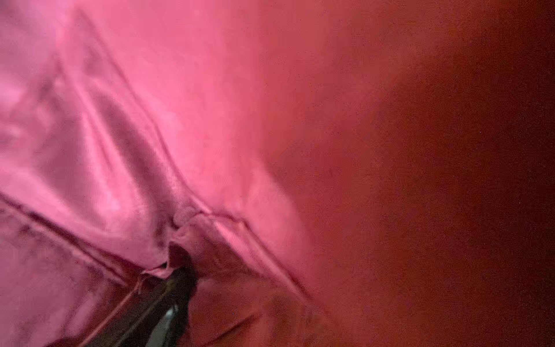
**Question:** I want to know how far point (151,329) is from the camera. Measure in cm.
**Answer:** 6.9 cm, roughly.

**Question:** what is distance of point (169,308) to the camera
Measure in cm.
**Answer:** Estimated at 8.0 cm.

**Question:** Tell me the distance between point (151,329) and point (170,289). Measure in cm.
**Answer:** ~1.4 cm

